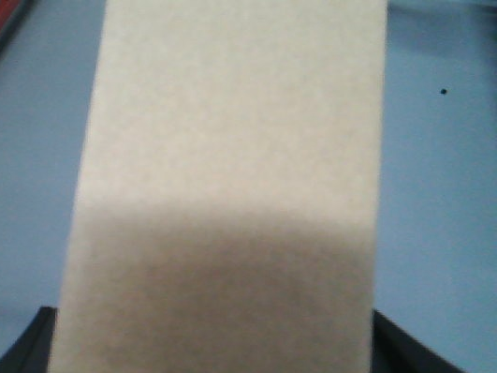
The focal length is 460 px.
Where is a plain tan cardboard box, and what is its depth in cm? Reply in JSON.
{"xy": [212, 330], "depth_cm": 8.7}
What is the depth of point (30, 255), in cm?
111.2
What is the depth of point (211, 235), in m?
0.090
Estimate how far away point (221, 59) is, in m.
0.096
